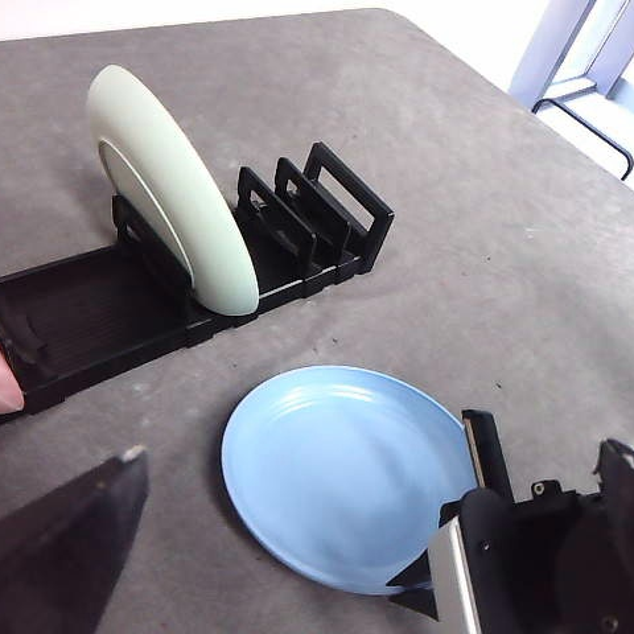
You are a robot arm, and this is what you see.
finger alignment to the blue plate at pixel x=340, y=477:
2.7 centimetres left, 20.2 centimetres down.
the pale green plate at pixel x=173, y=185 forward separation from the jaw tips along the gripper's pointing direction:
26.9 centimetres.
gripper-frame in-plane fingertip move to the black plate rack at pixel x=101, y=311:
22.3 centimetres left, 9.5 centimetres down.
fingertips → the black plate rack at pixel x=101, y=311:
42.9 centimetres.
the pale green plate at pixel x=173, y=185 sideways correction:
12.4 centimetres left.
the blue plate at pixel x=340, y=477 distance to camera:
45.4 centimetres.
